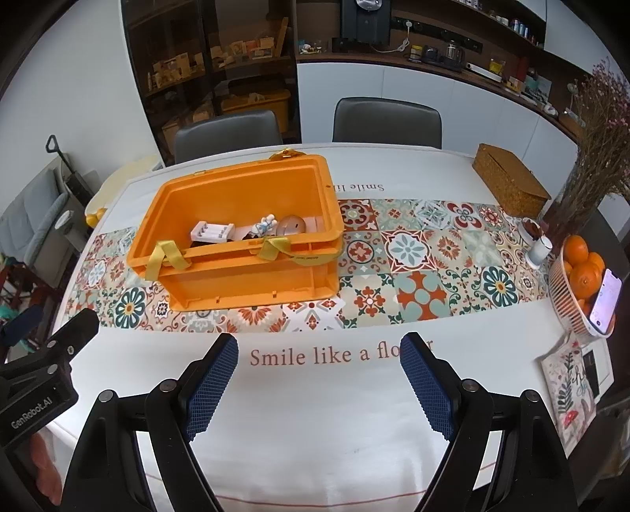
Which object lies further away from the lens, the surface at x=239, y=386 or the surface at x=404, y=106?
The surface at x=404, y=106 is further away.
Which object lies further away from the lens, the surface at x=470, y=166 or the tablecloth near x=315, y=414?
The surface at x=470, y=166 is further away.
Which object lies further away from the lens, the surface at x=158, y=334 or the surface at x=362, y=94?
The surface at x=362, y=94 is further away.
Which object lies further away from the lens, the surface at x=232, y=453 or the surface at x=152, y=371?
The surface at x=152, y=371 is further away.
How far would I have to move to get from the tablecloth near x=315, y=414 to the surface at x=152, y=371 in a straight line? Give it in cm.
About 27.4 centimeters, straight-line.
Checking: how far is the surface at x=470, y=166 from the surface at x=239, y=386? Give it in cm.
About 87.5 centimeters.
